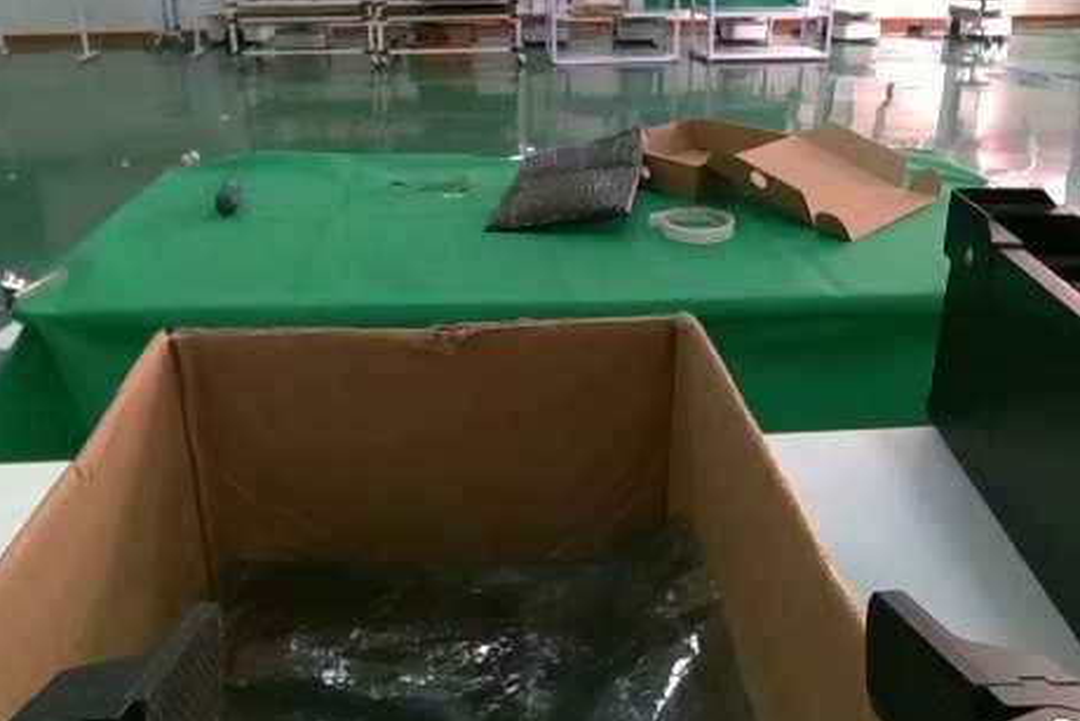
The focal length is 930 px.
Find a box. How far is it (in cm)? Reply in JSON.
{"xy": [829, 177], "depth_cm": 119.3}
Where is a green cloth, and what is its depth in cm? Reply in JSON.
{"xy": [818, 322], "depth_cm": 91.3}
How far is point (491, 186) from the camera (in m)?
1.270
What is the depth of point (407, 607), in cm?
39.0
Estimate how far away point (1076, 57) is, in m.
6.726
